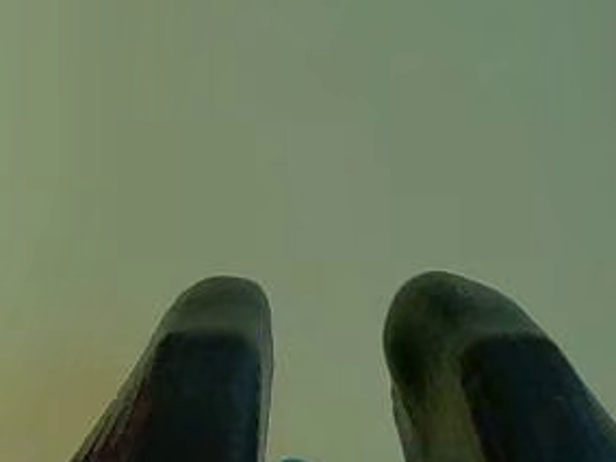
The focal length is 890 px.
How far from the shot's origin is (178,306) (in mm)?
90

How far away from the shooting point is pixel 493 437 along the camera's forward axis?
0.225 feet

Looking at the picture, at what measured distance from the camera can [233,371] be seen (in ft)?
0.24

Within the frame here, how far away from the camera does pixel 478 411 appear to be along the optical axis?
0.235 ft

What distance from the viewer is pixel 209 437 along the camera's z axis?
66mm
